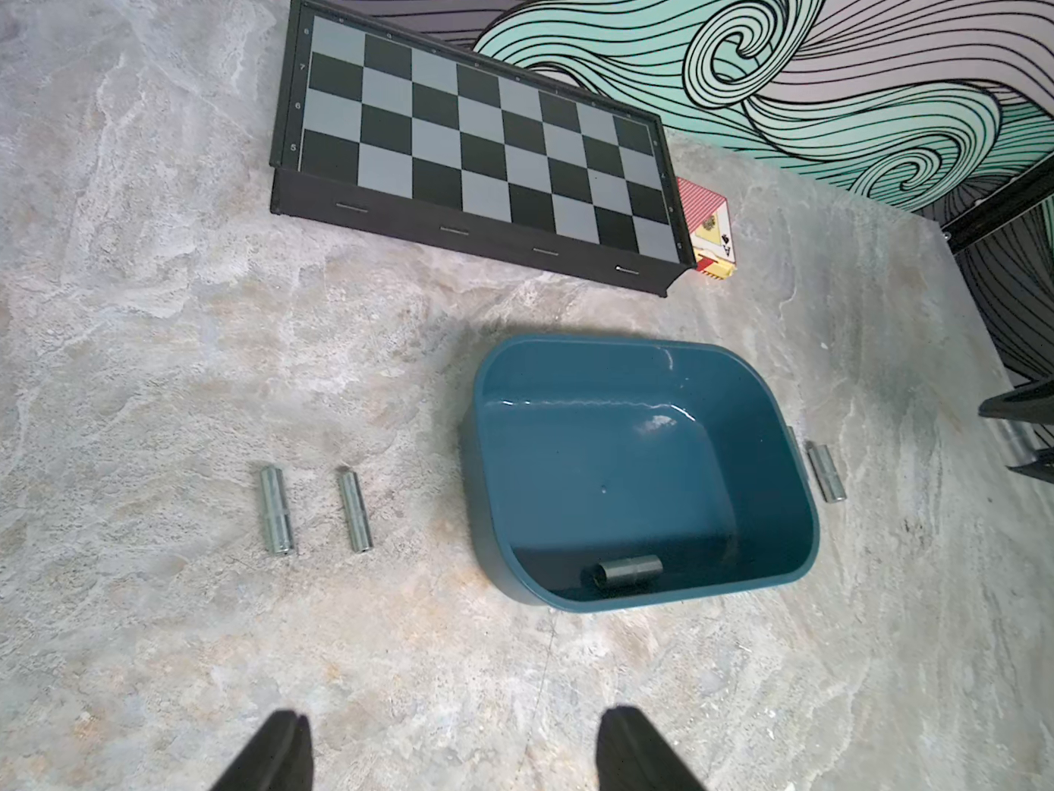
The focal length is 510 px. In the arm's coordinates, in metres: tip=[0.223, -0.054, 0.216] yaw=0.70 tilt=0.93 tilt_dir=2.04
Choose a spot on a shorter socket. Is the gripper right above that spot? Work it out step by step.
Shorter socket: at (356, 515)
Where the gripper would land: (343, 702)
Gap right in the picture ≈ -0.002 m
Gap up in the picture ≈ 0.095 m
Picture right, in the arm's axes = (cos(yaw), sin(yaw)) = (cos(0.70), sin(0.70)) = (0.765, 0.644)
Picture up, in the arm's axes = (-sin(yaw), cos(yaw)) = (-0.644, 0.765)
Move = gap right × picture right + gap up × picture up = -0.002 × (0.765, 0.644) + 0.095 × (-0.644, 0.765) = (-0.063, 0.071) m
Target = tip + move = (0.223, -0.054) + (-0.063, 0.071) = (0.160, 0.017) m
Distance to move = √((-0.063)² + 0.071²) = 0.095 m
Lined up (within 0.02 m)? 0.095 ≥ 0.02, so no
